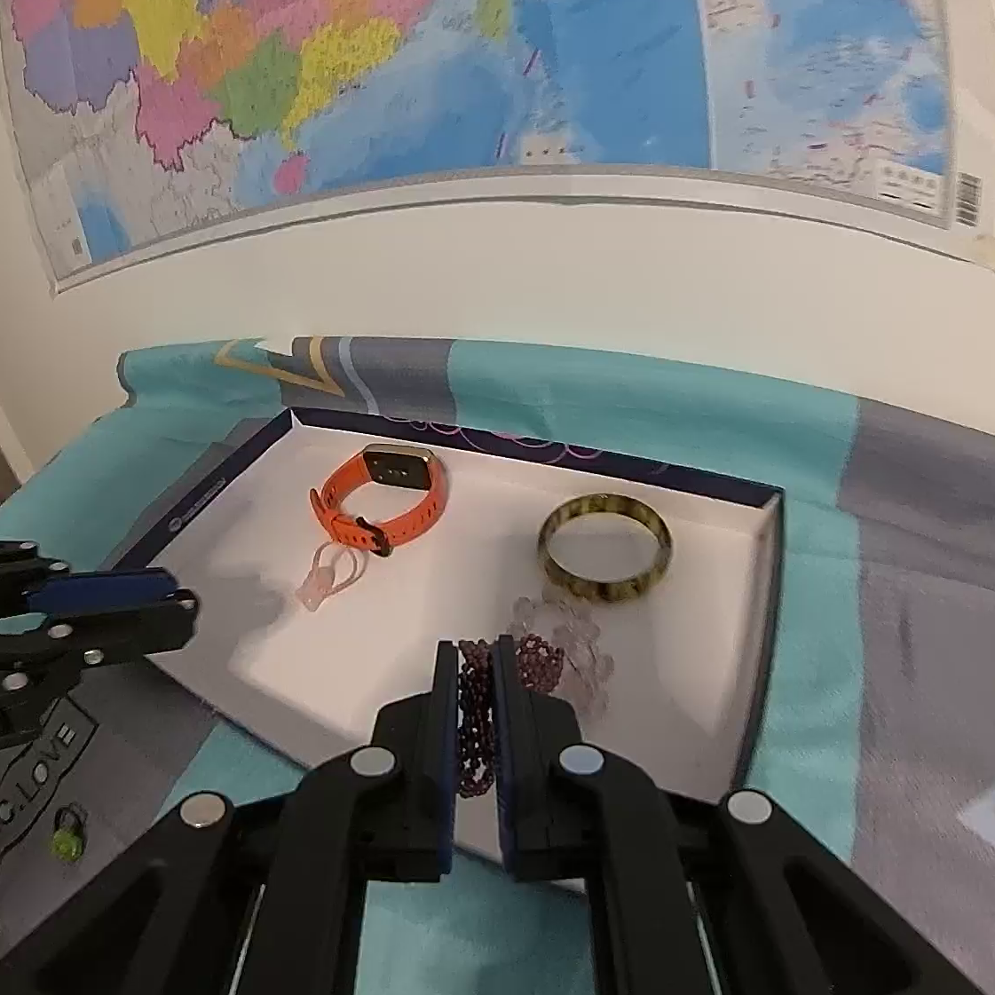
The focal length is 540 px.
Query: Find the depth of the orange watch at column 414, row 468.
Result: 29.0 centimetres
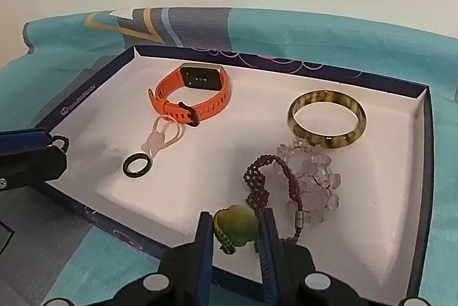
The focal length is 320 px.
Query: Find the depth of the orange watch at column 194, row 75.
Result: 29.4 centimetres
